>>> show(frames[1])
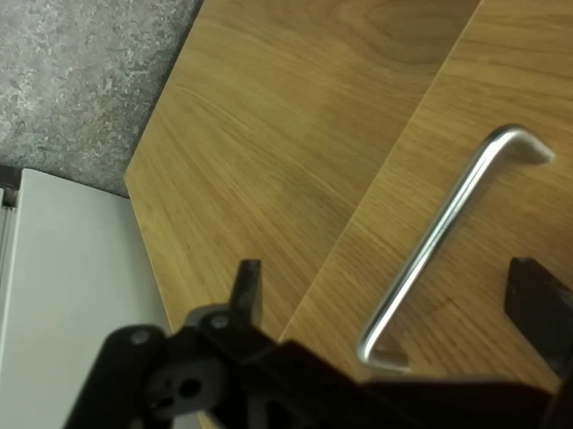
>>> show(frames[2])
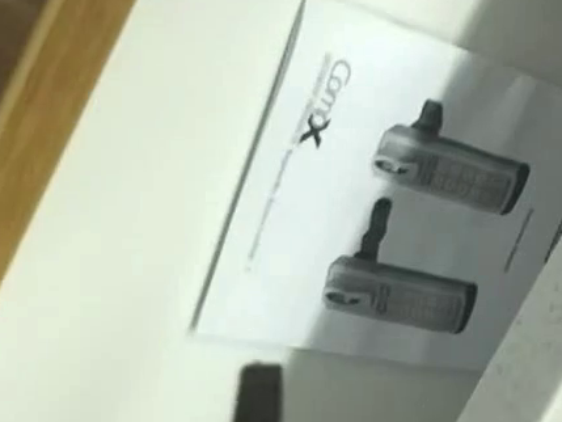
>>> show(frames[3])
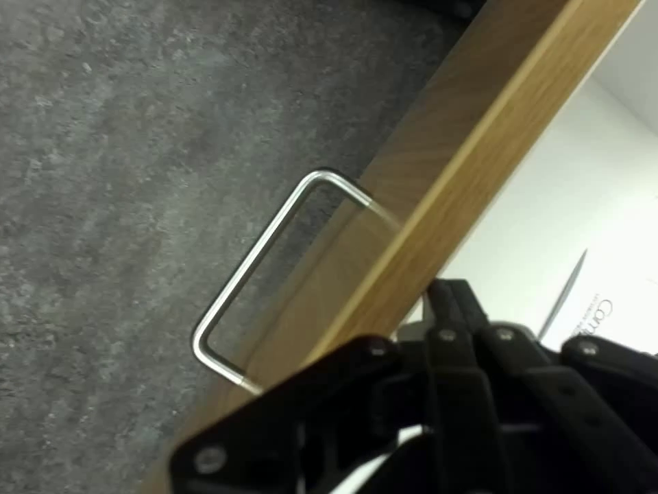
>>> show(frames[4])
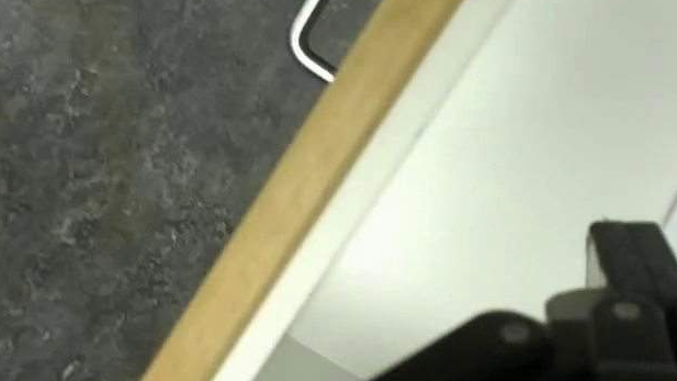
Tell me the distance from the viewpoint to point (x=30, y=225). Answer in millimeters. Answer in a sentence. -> The camera sees point (x=30, y=225) at a depth of 1247 millimeters.
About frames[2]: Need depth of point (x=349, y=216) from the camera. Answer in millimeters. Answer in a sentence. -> By my estimate, point (x=349, y=216) is 425 millimeters from the camera.
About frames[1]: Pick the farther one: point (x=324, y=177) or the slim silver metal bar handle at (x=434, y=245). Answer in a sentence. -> When point (x=324, y=177) and the slim silver metal bar handle at (x=434, y=245) are compared by camera distance, the farther is point (x=324, y=177).
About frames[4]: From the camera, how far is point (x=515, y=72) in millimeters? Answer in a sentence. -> The distance between the lens and point (x=515, y=72) is 350 millimeters.
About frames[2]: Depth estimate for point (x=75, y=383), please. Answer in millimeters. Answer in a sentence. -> Point (x=75, y=383) has a depth from the camera of 388 millimeters.
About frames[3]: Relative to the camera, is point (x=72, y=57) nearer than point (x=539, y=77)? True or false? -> False.
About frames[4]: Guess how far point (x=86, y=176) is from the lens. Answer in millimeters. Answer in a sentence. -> Looking through the camera, point (x=86, y=176) is about 1207 millimeters away.
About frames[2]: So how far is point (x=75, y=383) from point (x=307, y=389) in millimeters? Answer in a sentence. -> From point (x=75, y=383) to point (x=307, y=389) it is 112 millimeters.
